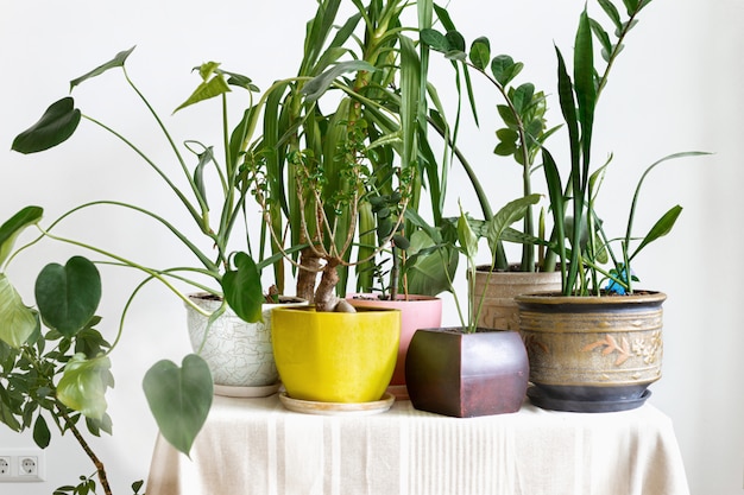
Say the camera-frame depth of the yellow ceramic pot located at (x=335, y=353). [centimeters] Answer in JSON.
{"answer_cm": 211.2}
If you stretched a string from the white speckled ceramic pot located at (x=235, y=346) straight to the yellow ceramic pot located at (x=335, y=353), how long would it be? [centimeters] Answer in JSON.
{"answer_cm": 21.8}
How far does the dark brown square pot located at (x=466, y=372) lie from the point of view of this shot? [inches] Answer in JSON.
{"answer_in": 82.6}
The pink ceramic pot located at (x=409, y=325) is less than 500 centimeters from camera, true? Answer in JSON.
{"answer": true}
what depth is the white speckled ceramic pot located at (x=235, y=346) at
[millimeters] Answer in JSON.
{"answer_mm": 2235}
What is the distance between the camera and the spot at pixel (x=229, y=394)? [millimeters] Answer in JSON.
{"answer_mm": 2265}
